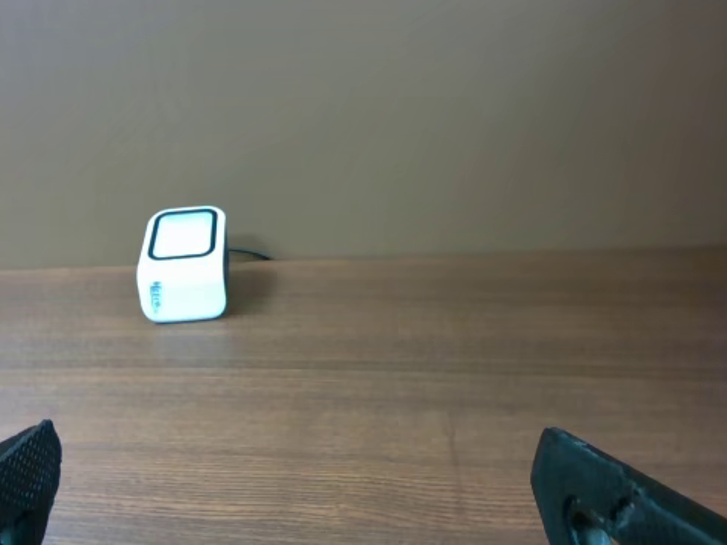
**Question:** my fingertips and the white barcode scanner, less than 90 cm apart? Format: JSON
**Answer:** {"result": true}

